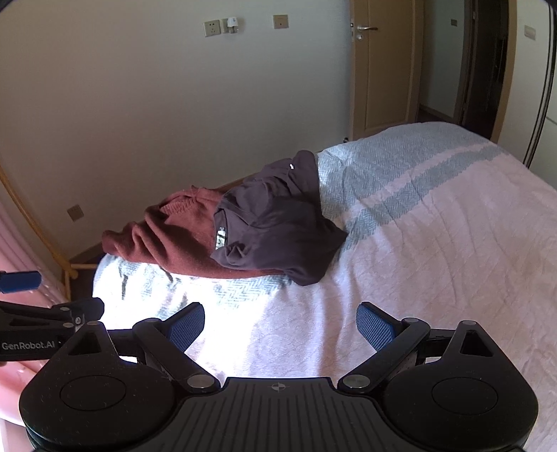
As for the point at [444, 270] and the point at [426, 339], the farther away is the point at [444, 270].
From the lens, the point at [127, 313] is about 422 millimeters away.
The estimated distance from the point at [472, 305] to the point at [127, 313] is 656 millimeters.
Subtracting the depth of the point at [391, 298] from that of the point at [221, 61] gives 621 millimeters.
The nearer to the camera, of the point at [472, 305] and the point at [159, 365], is the point at [159, 365].
